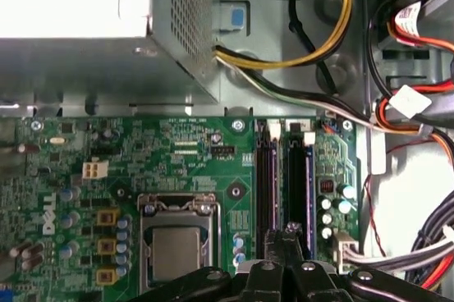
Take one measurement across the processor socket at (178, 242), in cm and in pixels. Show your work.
True span ~ 4.9 cm
Endpoints: (141, 243), (219, 241)
Span in pixels = sqrt((219 - 141)**2 + (243 - 241)**2) = 78 px
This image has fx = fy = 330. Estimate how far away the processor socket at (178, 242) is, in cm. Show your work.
Distance from the camera = focal length * true span / span in pixels = 330 * 4.9 / 78 = 20.7 cm
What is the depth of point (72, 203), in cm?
21.0
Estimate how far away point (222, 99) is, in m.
0.227
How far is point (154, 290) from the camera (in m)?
0.094
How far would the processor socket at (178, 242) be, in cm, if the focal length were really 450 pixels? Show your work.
Distance from the camera = focal length * true span / span in pixels = 450 * 4.9 / 78 = 28.3 cm
